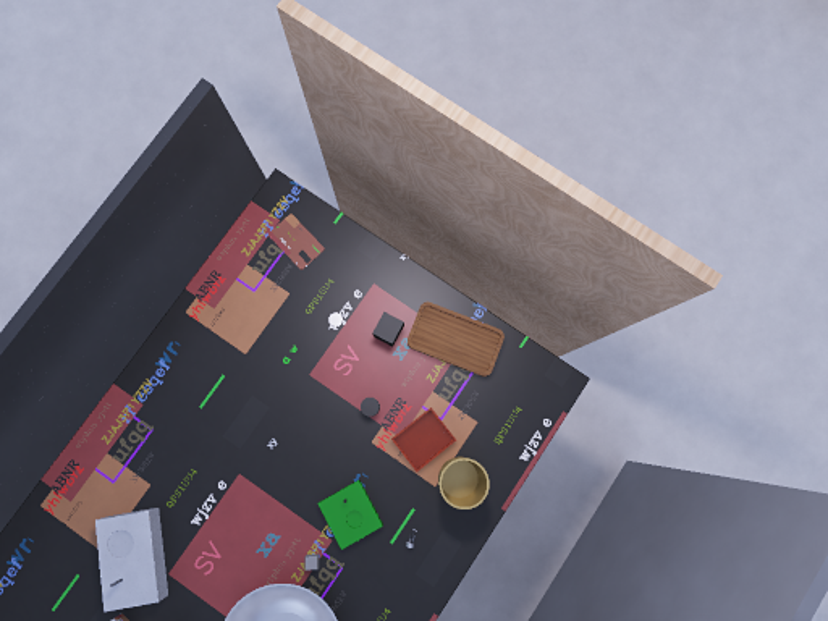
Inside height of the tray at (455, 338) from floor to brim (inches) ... 0.3
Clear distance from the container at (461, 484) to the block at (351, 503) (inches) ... 4.2
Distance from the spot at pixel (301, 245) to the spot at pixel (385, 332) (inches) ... 8.5
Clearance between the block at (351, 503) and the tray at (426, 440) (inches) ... 3.1
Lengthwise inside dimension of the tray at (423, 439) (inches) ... 3.0
